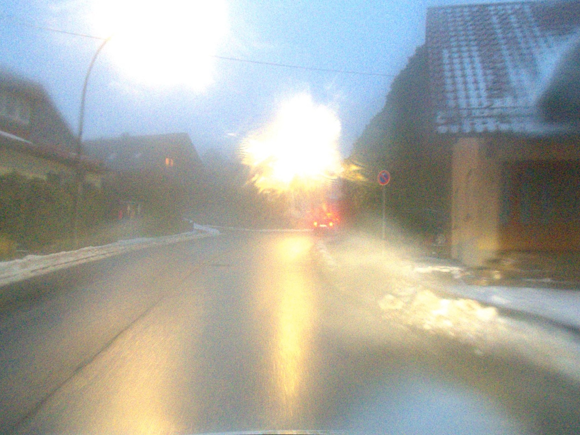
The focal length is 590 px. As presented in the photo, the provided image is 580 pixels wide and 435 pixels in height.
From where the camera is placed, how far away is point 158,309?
9124mm

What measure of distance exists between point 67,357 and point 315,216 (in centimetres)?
4214

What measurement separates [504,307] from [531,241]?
16.1 ft

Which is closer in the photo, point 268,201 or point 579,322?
point 579,322

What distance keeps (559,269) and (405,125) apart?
52.9 ft

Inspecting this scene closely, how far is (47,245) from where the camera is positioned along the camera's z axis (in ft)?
59.7

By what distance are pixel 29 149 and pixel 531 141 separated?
16.4 metres

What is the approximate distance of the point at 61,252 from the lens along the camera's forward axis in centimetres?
1885

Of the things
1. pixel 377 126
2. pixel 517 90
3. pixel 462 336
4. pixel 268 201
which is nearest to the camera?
pixel 462 336

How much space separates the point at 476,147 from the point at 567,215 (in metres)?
2.57

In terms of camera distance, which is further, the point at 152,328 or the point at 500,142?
the point at 500,142

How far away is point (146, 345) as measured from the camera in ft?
22.2

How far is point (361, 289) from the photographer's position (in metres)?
11.5

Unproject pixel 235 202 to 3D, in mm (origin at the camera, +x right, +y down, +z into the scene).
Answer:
(-5216, -1386, 55880)

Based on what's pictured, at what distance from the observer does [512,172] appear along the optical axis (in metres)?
13.8

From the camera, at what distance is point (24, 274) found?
12905 mm

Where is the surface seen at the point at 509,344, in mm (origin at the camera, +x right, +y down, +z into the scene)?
(2557, 1412, 6896)

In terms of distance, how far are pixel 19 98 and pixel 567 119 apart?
60.8ft

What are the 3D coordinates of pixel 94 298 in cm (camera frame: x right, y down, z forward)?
(-339, 133, 1010)

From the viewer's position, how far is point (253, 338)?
24.0 ft

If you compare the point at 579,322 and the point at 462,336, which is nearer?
the point at 462,336

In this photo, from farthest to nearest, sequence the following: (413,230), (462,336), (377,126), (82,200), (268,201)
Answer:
(268,201), (377,126), (82,200), (413,230), (462,336)

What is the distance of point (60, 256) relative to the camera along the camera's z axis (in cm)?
1775
